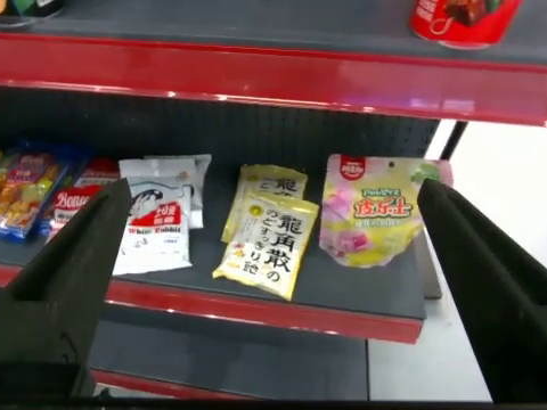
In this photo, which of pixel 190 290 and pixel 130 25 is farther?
pixel 190 290

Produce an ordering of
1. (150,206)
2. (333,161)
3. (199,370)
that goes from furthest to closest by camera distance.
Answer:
1. (199,370)
2. (150,206)
3. (333,161)

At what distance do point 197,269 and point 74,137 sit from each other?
419 mm

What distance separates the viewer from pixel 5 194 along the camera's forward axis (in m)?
0.68

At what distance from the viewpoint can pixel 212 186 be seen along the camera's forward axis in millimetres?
755

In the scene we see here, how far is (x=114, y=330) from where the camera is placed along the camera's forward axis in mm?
964

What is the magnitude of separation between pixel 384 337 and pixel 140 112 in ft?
1.93

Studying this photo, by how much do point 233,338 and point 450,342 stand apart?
0.63 meters

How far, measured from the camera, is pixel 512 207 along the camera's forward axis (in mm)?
1479

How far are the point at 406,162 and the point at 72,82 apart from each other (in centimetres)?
41.5

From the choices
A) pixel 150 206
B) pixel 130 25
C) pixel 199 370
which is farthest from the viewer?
pixel 199 370

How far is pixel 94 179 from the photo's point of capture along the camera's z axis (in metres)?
0.72

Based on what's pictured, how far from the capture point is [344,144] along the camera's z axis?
2.400 feet

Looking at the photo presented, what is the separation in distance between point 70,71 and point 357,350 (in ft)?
3.01

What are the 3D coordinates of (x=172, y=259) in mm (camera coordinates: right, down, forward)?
(-167, 91, 616)

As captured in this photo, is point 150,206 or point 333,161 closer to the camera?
point 333,161

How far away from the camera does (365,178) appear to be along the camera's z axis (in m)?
0.53

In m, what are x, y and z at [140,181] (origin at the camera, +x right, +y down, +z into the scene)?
(-0.244, -0.042, 0.679)

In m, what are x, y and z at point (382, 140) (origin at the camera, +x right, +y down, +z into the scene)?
(0.204, -0.120, 0.723)

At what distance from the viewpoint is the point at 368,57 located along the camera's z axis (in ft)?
0.86

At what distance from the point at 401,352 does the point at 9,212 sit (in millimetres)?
1036

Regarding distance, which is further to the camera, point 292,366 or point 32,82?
point 292,366

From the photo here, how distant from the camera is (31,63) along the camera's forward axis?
0.928 ft
